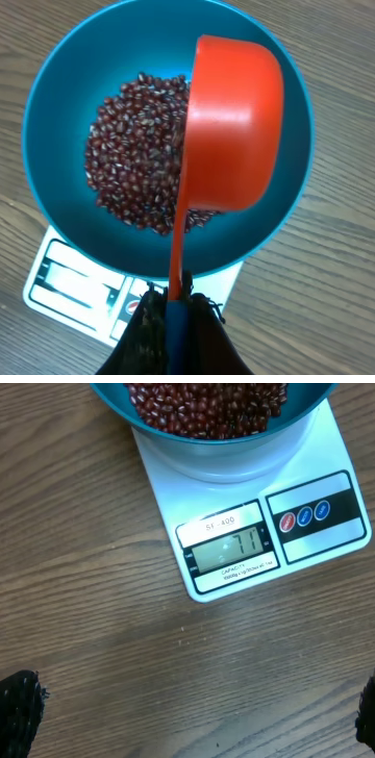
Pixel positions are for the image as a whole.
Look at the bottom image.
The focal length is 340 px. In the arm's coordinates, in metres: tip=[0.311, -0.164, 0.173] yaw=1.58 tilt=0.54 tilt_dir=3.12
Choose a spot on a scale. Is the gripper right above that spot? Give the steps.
Scale: at (263, 529)
Going straight down, the gripper lands at: (202, 632)
Offset right in the picture ≈ 0.047 m
Offset up in the picture ≈ 0.081 m
Picture right, in the arm's axes = (cos(yaw), sin(yaw)) = (cos(1.58), sin(1.58)) = (-0.009, 1.000)
Picture up, in the arm's axes = (-sin(yaw), cos(yaw)) = (-1.000, -0.009)
Move = offset right · picture right + offset up · picture up = 0.047 · (-0.009, 1.000) + 0.081 · (-1.000, -0.009) = (-0.081, 0.046) m
New position = tip + move = (0.311, -0.164) + (-0.081, 0.046) = (0.230, -0.118) m
Distance to move = √((-0.081)² + 0.046²) = 0.093 m
Lined up (within 0.02 m)? 0.093 ≥ 0.02, so no
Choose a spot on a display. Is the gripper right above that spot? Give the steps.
Display: at (231, 549)
Going straight down, the gripper lands at: (202, 632)
Offset right in the picture ≈ 0.022 m
Offset up in the picture ≈ 0.066 m
Picture right, in the arm's axes = (cos(yaw), sin(yaw)) = (cos(1.58), sin(1.58)) = (-0.009, 1.000)
Picture up, in the arm's axes = (-sin(yaw), cos(yaw)) = (-1.000, -0.009)
Move = offset right · picture right + offset up · picture up = 0.022 · (-0.009, 1.000) + 0.066 · (-1.000, -0.009) = (-0.066, 0.021) m
New position = tip + move = (0.311, -0.164) + (-0.066, 0.021) = (0.245, -0.143) m
Distance to move = √((-0.066)² + 0.021²) = 0.069 m
Lined up (within 0.02 m)? 0.069 ≥ 0.02, so no
